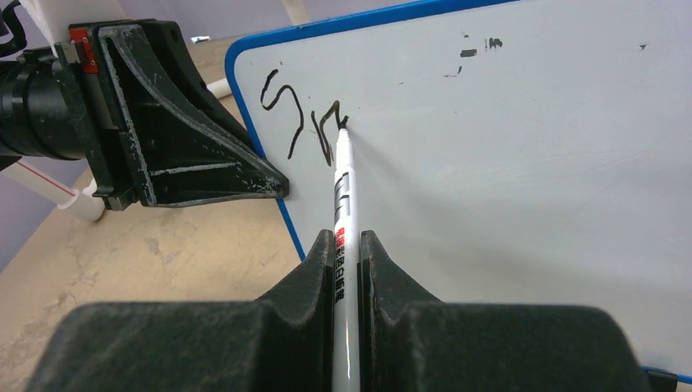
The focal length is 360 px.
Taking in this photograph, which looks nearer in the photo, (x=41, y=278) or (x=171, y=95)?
(x=171, y=95)

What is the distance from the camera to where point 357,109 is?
17.9 centimetres

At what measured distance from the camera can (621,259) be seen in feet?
0.53

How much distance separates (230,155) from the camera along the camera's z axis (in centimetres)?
21.4

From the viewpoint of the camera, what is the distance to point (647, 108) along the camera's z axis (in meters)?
0.13

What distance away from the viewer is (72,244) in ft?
1.70

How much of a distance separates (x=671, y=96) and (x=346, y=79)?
0.416 ft

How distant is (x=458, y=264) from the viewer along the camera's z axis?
20.6 cm

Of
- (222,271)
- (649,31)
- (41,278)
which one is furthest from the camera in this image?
(41,278)

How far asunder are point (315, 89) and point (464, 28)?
0.250ft

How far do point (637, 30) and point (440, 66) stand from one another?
0.07 m

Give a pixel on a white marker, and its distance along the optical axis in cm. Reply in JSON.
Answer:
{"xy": [341, 196], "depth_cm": 15.3}

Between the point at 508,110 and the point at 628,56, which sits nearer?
the point at 628,56

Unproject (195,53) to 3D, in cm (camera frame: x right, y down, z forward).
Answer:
(-31.3, -29.6, 74.8)

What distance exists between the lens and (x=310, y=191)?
22.5cm

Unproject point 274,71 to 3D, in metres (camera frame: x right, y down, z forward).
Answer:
(-0.037, -0.065, 0.187)

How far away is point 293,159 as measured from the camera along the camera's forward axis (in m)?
0.22

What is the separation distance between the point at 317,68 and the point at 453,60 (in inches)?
2.58
